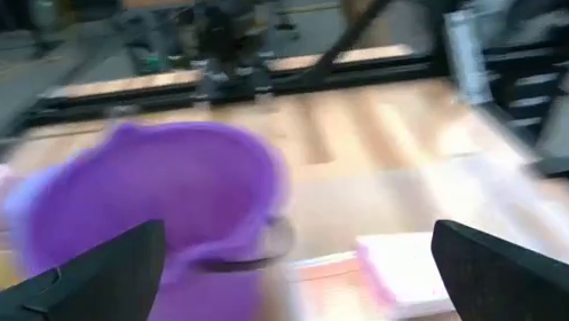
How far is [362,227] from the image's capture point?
37.6 cm

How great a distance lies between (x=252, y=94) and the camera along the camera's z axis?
0.633 meters

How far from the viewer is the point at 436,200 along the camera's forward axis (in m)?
0.400

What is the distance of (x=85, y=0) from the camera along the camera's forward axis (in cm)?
404.2

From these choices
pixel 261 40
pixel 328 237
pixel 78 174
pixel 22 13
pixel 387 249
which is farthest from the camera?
pixel 22 13

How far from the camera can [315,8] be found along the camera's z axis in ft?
14.022

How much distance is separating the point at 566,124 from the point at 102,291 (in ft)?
8.545

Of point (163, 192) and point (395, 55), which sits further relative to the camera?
point (395, 55)

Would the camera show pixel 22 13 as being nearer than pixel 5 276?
No

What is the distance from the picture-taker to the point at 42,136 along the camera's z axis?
608 millimetres

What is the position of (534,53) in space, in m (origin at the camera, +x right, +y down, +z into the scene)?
(0.431, -0.185, 0.659)

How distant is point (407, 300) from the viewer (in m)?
0.257

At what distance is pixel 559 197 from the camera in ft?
1.274

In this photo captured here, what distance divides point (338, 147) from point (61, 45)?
15.008ft

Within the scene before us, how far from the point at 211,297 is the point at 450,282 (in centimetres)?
15.1

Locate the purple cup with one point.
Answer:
(160,213)

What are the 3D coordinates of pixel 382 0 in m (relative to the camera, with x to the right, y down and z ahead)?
(0.150, -0.244, 0.580)

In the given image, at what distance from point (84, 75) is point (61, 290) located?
3730 mm
